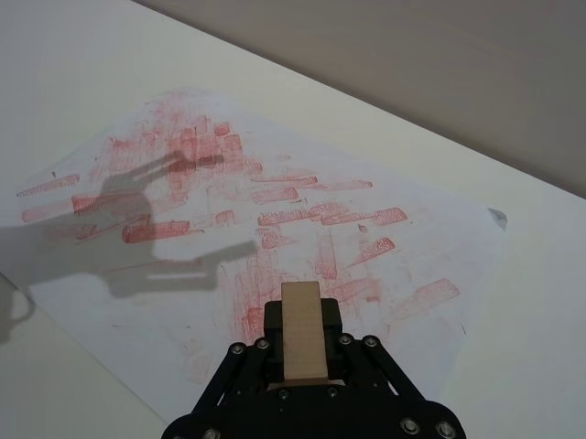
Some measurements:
Camera-to-spot at (x=341, y=149) range? (Unit: centimetres)

27.6 cm

how far away is the spot at (x=129, y=120) from the camera in this shot
(Unit: centimetres)

29.8 cm

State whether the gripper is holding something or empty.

The gripper is holding a light brown block.

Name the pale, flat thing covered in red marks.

a sheet of paper

Which of the two, the spot at (x=302, y=330) or the spot at (x=315, y=398), is further from the camera?

the spot at (x=302, y=330)

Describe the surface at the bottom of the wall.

a plain white surface, like a tabletop

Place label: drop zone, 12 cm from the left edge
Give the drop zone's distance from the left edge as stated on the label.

12 cm

